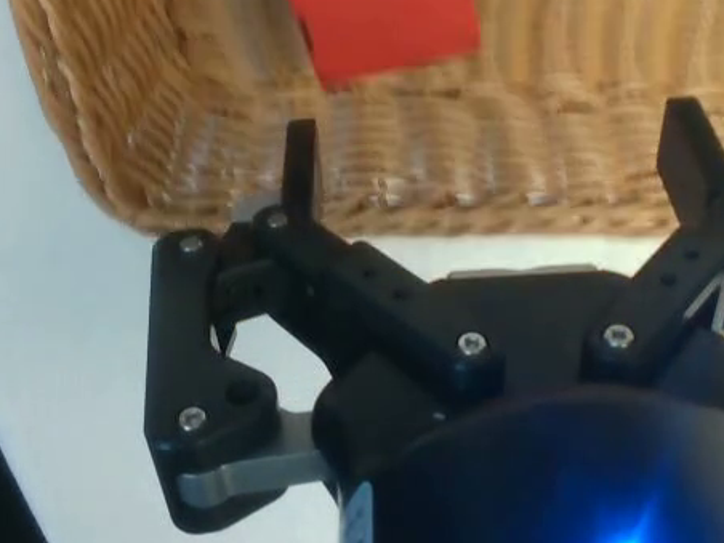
distance from camera to the spot at column 183, row 239, in centimetres? A rough figure will do. Use a full sentence.
=> From the look of it, the spot at column 183, row 239 is 18 centimetres from the camera.
Order the spot at column 662, row 47 and the spot at column 423, row 18 by distance to the camera: which is closest? Use a full sentence.
=> Between the spot at column 662, row 47 and the spot at column 423, row 18, the one more in the foreground is the spot at column 423, row 18.
Judging by depth only, is the spot at column 48, row 34 nearer to the viewer than the spot at column 617, row 39? Write 1 for yes and 0 for no.
=> 1
